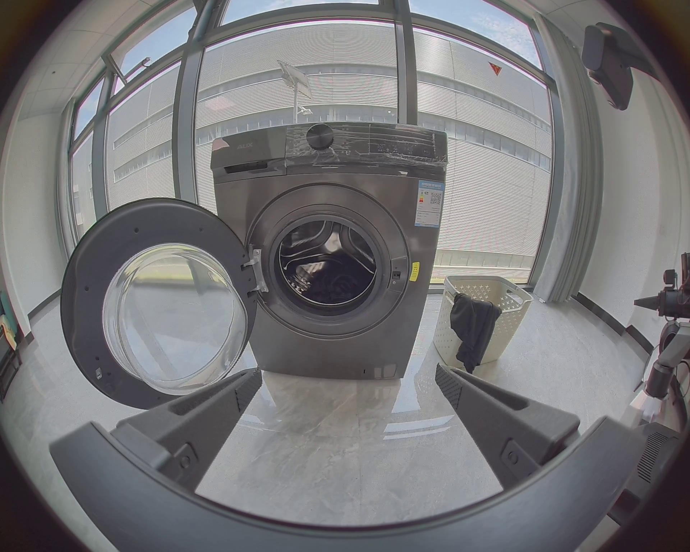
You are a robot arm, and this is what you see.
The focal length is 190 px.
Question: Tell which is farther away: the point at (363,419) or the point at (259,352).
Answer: point at (259,352)

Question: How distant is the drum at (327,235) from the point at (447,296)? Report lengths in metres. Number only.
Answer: 0.561

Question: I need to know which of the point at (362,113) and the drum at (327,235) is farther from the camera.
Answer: point at (362,113)

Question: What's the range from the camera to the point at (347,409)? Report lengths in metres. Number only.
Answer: 0.570

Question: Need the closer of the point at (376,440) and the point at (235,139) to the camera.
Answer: point at (235,139)

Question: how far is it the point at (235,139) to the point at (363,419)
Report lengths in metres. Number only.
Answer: 0.903

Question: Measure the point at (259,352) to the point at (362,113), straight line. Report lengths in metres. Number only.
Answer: 1.369

